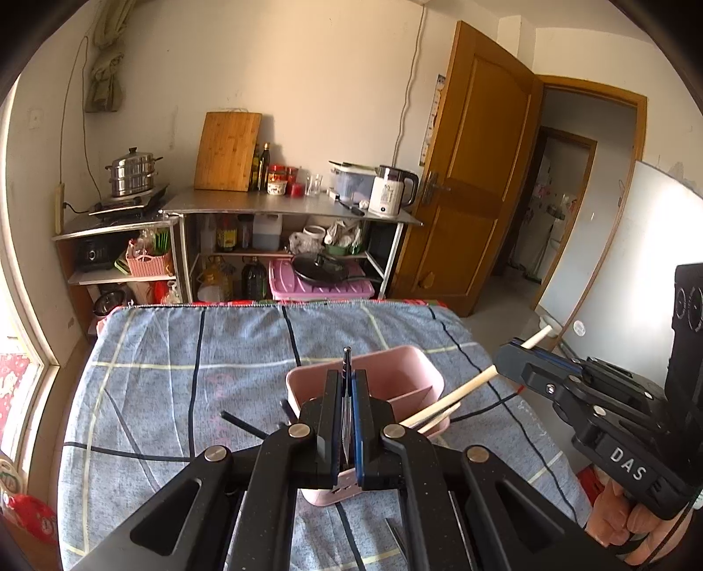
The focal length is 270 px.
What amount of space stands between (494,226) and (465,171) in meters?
0.492

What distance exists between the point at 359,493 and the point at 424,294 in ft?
5.163

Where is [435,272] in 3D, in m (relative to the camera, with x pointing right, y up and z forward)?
(0.549, 0.222, 1.644)

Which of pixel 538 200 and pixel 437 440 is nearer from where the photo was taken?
pixel 437 440

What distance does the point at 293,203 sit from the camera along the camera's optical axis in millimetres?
1186

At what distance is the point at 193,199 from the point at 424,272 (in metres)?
1.351

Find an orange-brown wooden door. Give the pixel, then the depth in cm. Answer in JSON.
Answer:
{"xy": [479, 167], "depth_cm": 126.5}

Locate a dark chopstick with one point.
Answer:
(346, 357)

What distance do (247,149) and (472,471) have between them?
4.917ft

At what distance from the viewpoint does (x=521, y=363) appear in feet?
0.388

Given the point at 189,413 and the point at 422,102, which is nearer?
the point at 189,413

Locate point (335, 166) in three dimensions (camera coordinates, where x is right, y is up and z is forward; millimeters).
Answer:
(-65, 731, 1262)

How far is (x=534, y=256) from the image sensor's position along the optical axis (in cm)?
314.8

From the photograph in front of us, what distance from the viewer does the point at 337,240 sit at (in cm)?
155.9

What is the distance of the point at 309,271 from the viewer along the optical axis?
132.3 cm

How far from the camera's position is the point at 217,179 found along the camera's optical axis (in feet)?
3.888

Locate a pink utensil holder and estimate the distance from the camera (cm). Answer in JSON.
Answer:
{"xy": [395, 373], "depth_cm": 29.7}

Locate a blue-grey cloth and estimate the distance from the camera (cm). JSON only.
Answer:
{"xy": [246, 350], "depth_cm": 41.5}

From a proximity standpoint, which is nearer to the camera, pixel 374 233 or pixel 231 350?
pixel 231 350

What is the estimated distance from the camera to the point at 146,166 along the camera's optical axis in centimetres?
84.8

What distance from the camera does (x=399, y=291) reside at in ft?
5.400
